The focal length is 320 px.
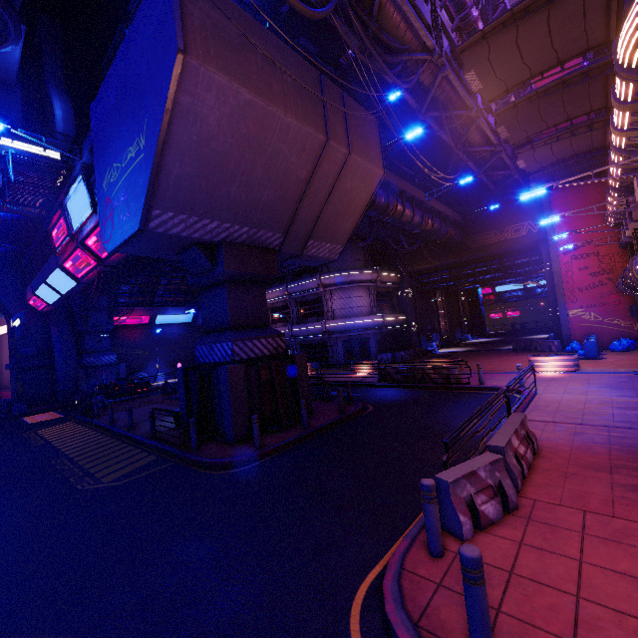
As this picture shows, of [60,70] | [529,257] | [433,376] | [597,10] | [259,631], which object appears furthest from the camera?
[60,70]

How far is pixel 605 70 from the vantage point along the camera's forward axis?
41.3 feet

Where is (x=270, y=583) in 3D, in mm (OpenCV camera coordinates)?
(-730, 3996, 4816)

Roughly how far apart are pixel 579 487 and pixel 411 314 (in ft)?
101

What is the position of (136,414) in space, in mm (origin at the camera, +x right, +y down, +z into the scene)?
(-10752, 5596, 18750)

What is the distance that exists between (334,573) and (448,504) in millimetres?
2069

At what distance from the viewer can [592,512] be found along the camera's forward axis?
17.4 feet

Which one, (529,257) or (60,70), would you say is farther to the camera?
(60,70)

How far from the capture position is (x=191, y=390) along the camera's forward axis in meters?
13.2

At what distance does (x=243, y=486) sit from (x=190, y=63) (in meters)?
11.0

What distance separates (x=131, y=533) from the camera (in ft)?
21.6

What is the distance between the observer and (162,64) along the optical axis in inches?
332

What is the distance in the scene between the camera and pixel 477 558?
320 centimetres

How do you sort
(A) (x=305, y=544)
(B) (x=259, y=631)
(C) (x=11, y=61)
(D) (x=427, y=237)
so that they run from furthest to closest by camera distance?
(C) (x=11, y=61) > (D) (x=427, y=237) > (A) (x=305, y=544) > (B) (x=259, y=631)

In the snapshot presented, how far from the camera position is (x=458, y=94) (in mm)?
16094

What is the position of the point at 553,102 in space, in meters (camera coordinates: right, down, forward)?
(10.60, -9.79, 14.41)

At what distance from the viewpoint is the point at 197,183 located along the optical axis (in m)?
10.3

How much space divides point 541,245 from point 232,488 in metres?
30.2

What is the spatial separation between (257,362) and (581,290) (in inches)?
981

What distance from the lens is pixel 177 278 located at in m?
38.4

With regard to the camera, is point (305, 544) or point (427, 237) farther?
point (427, 237)

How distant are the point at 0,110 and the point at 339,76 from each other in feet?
137
